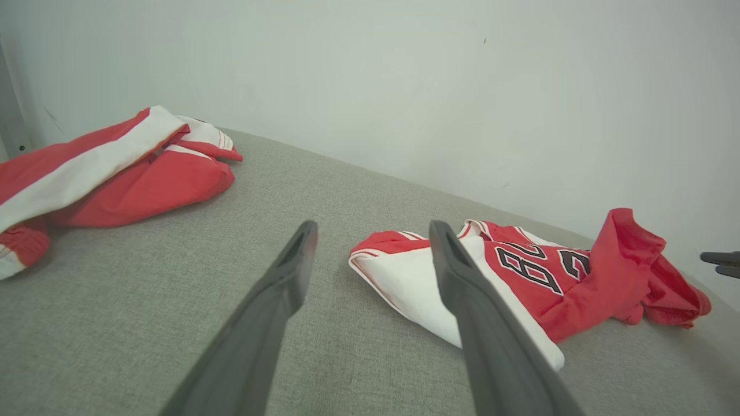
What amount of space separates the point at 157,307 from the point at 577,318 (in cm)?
30.5

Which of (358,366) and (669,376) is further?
(669,376)

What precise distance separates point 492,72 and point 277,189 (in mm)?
450

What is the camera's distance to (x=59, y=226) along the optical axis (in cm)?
19.3

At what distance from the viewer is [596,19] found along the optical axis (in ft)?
1.53

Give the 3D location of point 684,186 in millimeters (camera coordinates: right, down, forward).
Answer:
(710, -33, 600)

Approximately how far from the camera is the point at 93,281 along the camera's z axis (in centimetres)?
17.0

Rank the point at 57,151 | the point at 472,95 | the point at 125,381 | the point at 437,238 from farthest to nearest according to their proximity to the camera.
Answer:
the point at 472,95 > the point at 57,151 > the point at 125,381 > the point at 437,238

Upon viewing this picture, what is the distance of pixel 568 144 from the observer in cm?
57.0

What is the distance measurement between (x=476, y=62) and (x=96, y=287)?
0.59 metres

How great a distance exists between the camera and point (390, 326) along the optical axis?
0.20 metres

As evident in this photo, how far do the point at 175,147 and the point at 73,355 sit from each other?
0.19 m

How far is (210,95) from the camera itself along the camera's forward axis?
1.813 feet

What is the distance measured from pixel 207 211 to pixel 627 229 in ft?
1.40

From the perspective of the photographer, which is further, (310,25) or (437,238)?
(310,25)

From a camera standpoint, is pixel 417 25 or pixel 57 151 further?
pixel 417 25

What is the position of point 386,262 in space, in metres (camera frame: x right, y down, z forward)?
(0.012, 0.044, 0.201)

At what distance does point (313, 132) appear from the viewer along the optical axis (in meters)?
0.58

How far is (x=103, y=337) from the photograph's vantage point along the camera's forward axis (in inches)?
5.79

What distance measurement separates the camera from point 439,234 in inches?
3.73

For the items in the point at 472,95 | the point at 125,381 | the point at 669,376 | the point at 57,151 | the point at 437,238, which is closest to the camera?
the point at 437,238

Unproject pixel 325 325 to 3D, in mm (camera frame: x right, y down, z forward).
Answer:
(-29, 83, 187)

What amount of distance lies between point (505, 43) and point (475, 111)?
0.12 m
